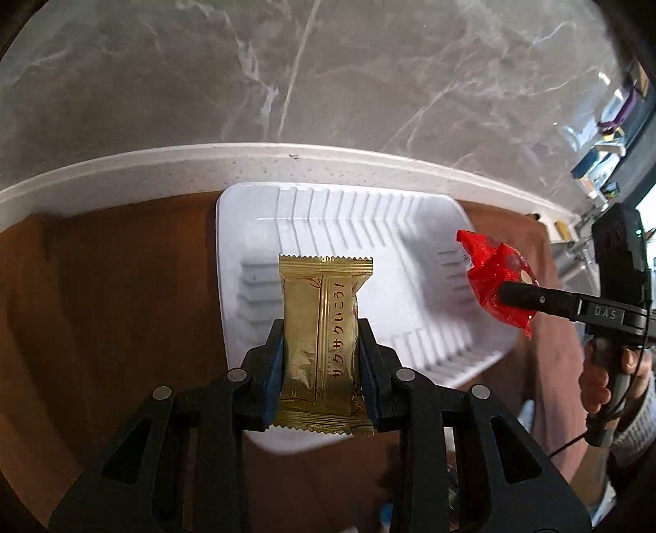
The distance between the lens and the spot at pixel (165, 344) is 141 millimetres.
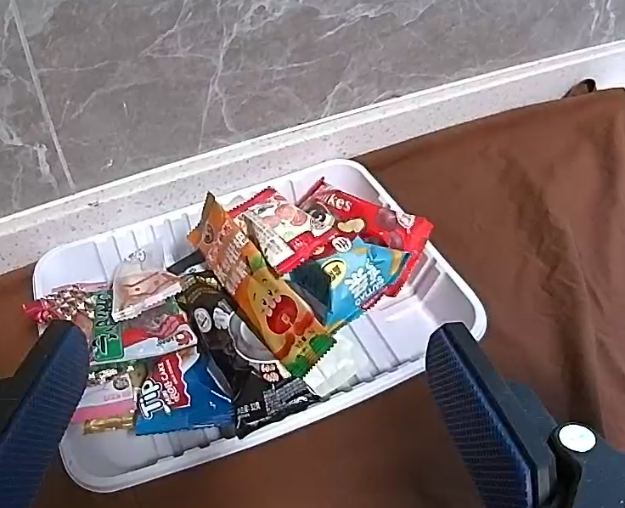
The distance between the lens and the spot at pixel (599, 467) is 71 millimetres.
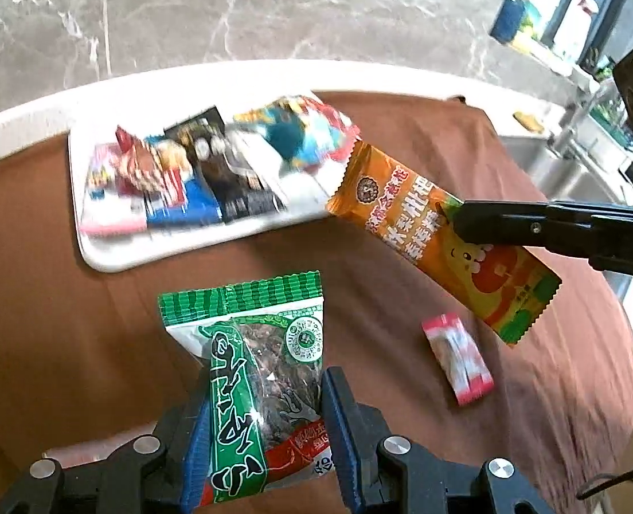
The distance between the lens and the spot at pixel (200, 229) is 230 millimetres.
